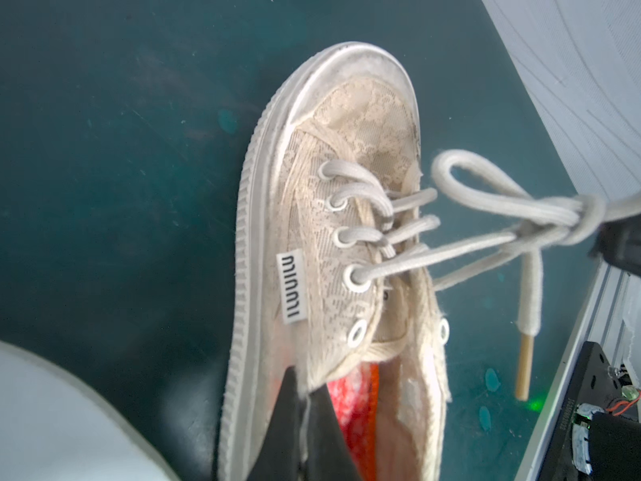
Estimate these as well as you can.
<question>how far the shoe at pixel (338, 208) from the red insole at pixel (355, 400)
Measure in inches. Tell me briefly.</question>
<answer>3 inches or so.</answer>
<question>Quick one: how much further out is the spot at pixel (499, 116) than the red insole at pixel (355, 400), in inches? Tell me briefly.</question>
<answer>By about 8 inches.</answer>
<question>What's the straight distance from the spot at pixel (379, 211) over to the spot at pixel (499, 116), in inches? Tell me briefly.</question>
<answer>11 inches</answer>
